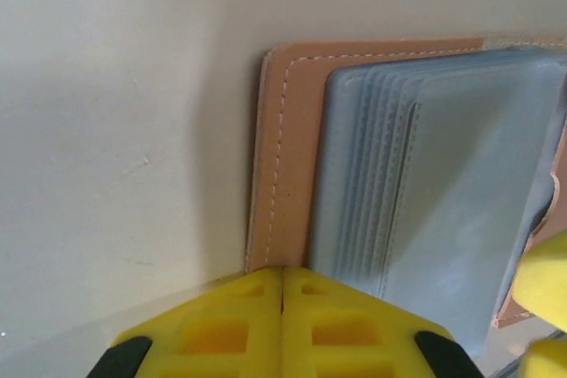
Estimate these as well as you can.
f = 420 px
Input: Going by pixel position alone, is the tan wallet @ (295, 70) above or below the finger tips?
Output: above
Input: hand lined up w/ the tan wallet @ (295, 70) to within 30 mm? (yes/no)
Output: no
